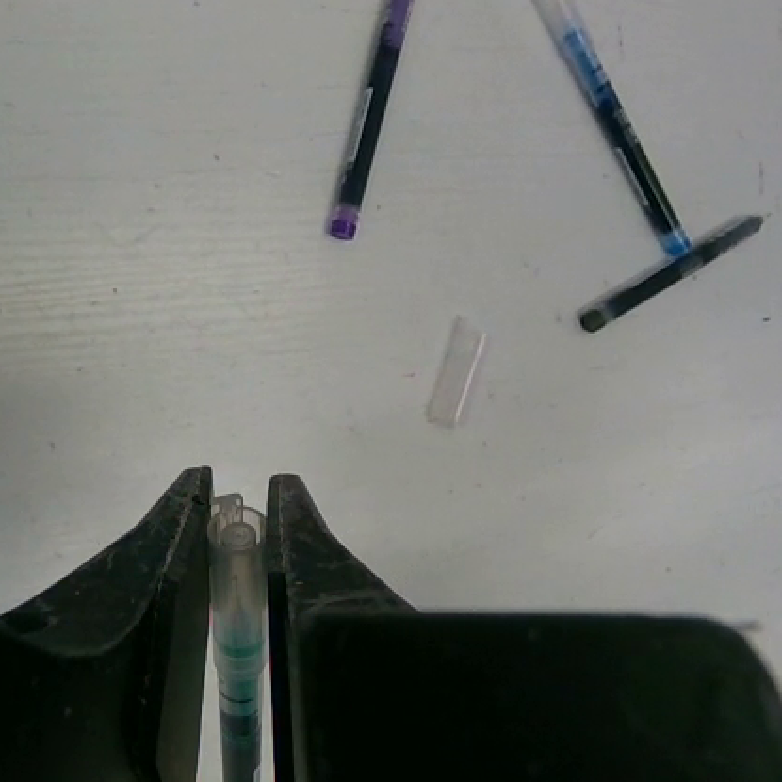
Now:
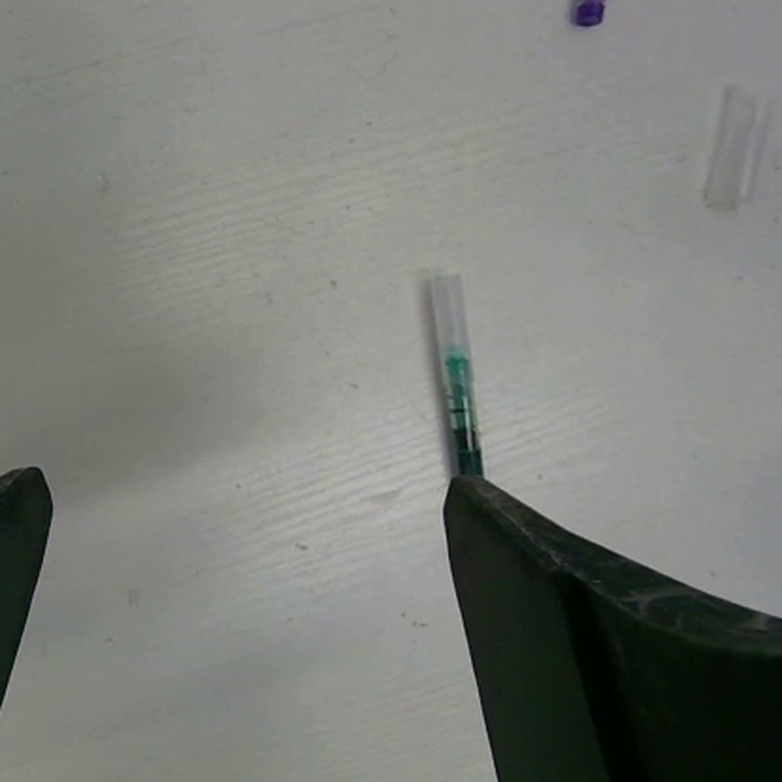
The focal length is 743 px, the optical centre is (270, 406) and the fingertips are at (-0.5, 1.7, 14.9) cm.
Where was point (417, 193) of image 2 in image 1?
[154, 366]
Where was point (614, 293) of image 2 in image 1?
[335, 491]
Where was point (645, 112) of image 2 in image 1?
[383, 327]
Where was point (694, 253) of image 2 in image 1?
[412, 463]
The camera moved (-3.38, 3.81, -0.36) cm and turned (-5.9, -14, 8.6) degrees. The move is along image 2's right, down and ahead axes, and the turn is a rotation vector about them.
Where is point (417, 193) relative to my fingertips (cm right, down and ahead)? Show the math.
In image 1: (154, 366)
Lens distortion: small
Without the rotation = (154, 366) rotated by (5.9, 14, -8.6) degrees = (325, 293)
Parallax in y = 293 - 193 = 100 px
Pixels from centre = 293 - 406 = -113 px
Depth = (focal length * move down - pixels from centre * move ahead) / parallax = (743 * 3.81 - (-113) * (-0.36)) / 100 = (2830.83 - 40.68) / 100 = 2790.15 / 100 = 27.9 cm
Right of the camera = (x - centre x) * depth / focal length = (417 - 270) * 27.9 / 743 = 5.5 cm
Down from the camera = (y - centre y) * depth / focal length = (193 - 406) * 27.9 / 743 = -8.0 cm
From the fingertips = (right, down, depth) - fingertips = (5.5, -8.0, 27.9) - (-0.5, 1.7, 14.9) = (6.0, -9.7, 13.0) cm
Would closing now pinch that exact spot? no
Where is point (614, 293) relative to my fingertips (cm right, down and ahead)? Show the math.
In image 1: (335, 491)
Lens distortion: small
Without the rotation = (335, 491) rotated by (5.9, 14, -8.6) degrees = (531, 391)
Parallax in y = 391 - 293 = 98 px
Pixels from centre = 391 - 406 = -15 px
Depth = (focal length * move down - pixels from centre * move ahead) / parallax = (743 * 3.81 - (-15) * (-0.36)) / 98 = (2830.83 - 5.4) / 98 = 2825.43 / 98 = 28.8 cm
Right of the camera ~ 13.5 cm
Down from the camera ~ -4.4 cm
From the fingertips = (right, down, depth) - fingertips = (13.5, -4.4, 28.8) - (-0.5, 1.7, 14.9) = (14.0, -6.1, 13.9) cm
Would closing now pinch that exact spot? no
